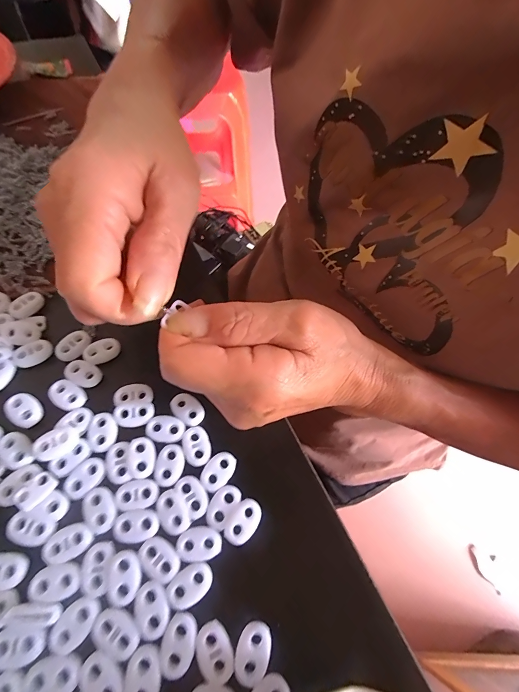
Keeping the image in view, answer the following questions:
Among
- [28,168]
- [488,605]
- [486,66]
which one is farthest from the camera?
[488,605]

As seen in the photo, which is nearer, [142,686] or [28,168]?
[142,686]

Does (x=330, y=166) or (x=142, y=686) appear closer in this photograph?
(x=142, y=686)

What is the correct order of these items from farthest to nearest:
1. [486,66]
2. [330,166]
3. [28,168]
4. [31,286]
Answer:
1. [28,168]
2. [31,286]
3. [330,166]
4. [486,66]

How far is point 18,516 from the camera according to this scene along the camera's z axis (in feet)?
0.550

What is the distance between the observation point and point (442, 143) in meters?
0.162

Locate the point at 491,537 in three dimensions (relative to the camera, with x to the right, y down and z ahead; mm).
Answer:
(626, 517, 877)

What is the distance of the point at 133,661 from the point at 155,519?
2.22 inches

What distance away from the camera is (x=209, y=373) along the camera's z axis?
13.9 centimetres

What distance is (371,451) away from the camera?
34.0cm

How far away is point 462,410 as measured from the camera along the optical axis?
19.0 centimetres

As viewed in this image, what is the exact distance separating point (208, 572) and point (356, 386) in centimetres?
12.2

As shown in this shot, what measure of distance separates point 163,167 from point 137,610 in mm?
205

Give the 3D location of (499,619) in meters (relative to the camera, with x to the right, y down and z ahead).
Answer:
(0.585, 0.669, 0.793)

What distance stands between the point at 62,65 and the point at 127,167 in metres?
0.358

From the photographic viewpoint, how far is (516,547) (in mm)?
849

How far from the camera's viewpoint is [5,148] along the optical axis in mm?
283

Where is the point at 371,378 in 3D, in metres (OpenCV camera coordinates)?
(0.061, 0.018, 0.178)

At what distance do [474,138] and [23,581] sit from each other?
0.304 metres

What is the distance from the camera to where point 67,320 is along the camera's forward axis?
25.0cm

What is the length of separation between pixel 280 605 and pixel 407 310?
0.198m

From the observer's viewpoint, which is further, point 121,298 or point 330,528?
point 330,528

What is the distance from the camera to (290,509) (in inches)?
9.70
